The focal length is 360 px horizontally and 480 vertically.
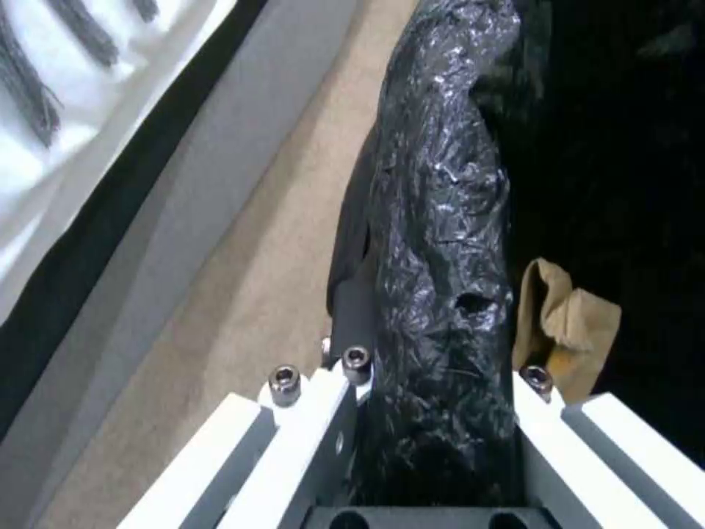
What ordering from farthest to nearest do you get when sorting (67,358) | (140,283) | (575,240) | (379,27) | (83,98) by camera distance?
(379,27) > (140,283) > (67,358) > (83,98) > (575,240)

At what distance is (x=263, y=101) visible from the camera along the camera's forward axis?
0.604m

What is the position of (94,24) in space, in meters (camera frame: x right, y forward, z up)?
(-0.205, 0.279, 0.144)

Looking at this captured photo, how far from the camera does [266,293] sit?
1.856ft

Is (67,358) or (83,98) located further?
(67,358)

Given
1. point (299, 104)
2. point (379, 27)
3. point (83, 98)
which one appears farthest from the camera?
point (379, 27)

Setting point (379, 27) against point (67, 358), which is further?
point (379, 27)

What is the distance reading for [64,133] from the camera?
278mm

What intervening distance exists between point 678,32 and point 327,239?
0.479 meters

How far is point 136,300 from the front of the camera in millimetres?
496

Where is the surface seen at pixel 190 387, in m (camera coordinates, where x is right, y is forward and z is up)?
(-0.237, 0.516, -0.129)

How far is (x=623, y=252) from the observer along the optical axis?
0.207m

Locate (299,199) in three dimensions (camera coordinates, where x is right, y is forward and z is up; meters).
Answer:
(-0.099, 0.638, 0.092)

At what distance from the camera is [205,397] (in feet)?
1.663

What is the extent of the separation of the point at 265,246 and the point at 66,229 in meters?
0.305

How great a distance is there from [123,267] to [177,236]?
0.082 m

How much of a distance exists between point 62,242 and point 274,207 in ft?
1.108

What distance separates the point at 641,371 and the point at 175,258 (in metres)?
0.548

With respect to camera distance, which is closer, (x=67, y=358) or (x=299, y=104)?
(x=67, y=358)

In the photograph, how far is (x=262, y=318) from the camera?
54.8 centimetres

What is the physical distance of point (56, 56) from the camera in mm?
262

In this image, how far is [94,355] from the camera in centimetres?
46.5

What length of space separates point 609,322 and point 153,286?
1.758 feet
